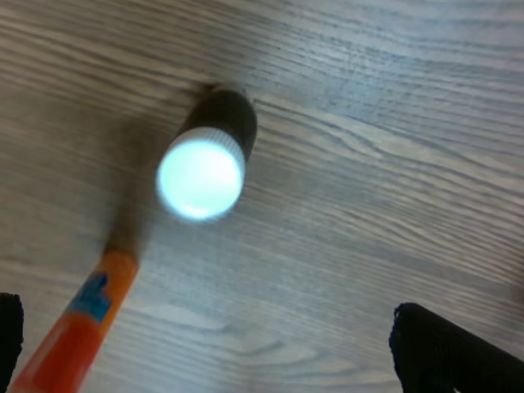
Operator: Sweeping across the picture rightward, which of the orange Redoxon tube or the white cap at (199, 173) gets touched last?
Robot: The white cap
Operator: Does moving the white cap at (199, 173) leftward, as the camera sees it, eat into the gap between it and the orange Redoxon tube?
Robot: Yes
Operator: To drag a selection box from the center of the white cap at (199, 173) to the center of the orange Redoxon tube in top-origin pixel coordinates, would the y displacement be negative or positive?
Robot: Positive
